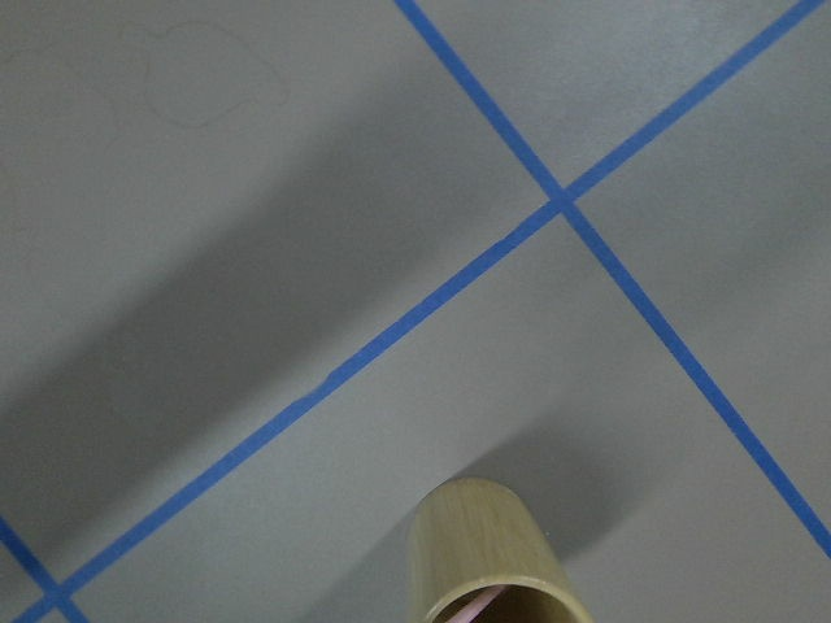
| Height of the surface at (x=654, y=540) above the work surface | 0in. |
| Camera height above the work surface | 14in. |
